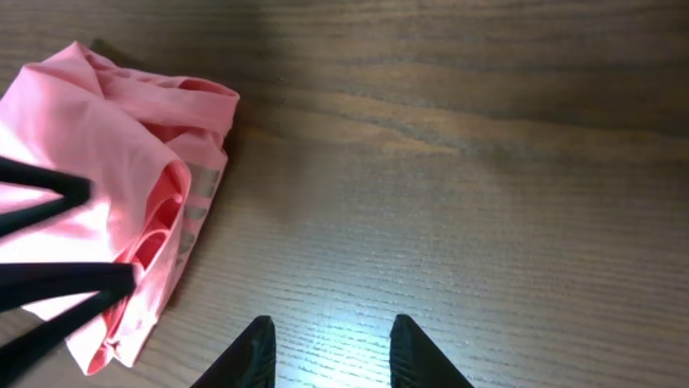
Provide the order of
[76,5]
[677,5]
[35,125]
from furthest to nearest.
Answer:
[76,5]
[35,125]
[677,5]

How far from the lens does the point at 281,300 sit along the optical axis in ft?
0.816

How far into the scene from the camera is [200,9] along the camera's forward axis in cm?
28.3

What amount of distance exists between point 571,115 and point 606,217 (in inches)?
2.14

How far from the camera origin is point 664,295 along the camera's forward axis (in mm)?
188

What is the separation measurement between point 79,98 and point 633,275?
1.013ft

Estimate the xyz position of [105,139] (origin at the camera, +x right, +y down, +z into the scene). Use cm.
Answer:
(-13.1, -3.0, 21.3)

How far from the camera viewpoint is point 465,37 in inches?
8.85

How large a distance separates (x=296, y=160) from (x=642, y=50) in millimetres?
191

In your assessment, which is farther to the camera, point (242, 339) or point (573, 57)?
point (573, 57)

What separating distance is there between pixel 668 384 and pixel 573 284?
0.190 feet

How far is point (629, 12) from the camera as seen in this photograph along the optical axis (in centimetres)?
20.1

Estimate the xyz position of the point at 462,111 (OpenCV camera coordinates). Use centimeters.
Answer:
(6.6, -4.6, 22.2)

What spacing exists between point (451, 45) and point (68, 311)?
8.80 inches

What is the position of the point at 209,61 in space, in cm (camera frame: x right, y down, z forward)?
(-9.5, -9.3, 27.7)

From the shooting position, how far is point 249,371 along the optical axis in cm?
6.6

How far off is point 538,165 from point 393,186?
0.253ft

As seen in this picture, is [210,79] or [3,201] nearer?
[3,201]

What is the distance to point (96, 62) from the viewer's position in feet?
0.922

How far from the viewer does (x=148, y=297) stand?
0.799 feet

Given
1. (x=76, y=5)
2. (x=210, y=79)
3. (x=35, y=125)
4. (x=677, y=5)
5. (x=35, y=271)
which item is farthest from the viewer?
(x=76, y=5)

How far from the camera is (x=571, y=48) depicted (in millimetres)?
208

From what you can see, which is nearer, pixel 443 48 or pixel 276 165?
pixel 443 48
